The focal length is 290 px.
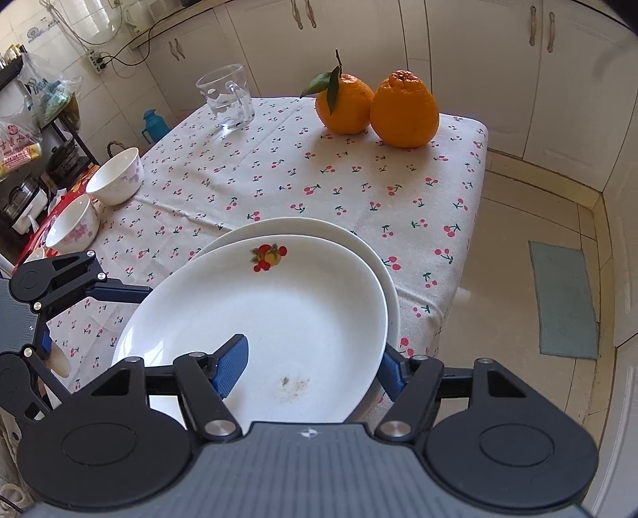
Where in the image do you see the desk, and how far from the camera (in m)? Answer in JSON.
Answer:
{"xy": [459, 167], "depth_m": 0.283}

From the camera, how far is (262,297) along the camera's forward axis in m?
0.189

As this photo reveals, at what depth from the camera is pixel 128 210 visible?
0.388 m

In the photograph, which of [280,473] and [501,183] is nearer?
[280,473]

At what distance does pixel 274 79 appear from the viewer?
3.805 ft

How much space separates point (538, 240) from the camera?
2.551 ft

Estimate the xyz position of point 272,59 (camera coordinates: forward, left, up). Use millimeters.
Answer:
(1064, 163, 954)

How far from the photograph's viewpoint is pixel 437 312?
0.692ft

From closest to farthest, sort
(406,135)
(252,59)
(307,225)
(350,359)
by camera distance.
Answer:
(350,359) < (307,225) < (406,135) < (252,59)

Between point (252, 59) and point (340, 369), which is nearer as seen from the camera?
point (340, 369)

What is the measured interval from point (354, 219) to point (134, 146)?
6.325 feet

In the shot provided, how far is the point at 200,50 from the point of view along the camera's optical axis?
1145 mm

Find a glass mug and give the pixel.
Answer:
(227, 100)

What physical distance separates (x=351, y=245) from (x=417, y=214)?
0.106 metres

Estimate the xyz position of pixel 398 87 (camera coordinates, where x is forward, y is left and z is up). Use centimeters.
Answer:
(25.7, -9.3, 19.6)

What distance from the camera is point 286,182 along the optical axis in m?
0.328

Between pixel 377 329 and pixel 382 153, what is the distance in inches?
10.32

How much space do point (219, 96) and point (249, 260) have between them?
1.121 ft

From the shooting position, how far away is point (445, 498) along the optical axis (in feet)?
0.116
